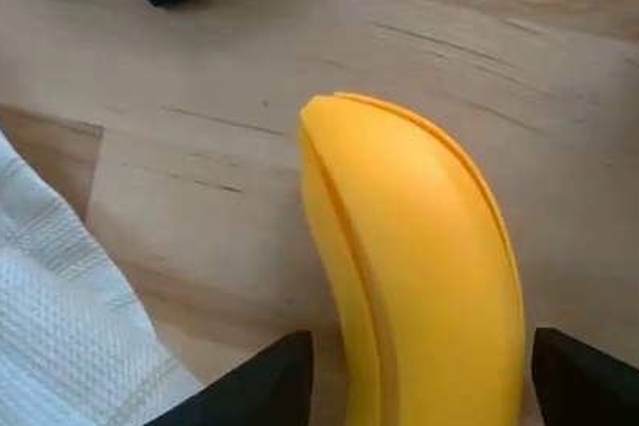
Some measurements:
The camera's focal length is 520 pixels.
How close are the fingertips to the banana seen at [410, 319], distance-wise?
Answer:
1.5cm
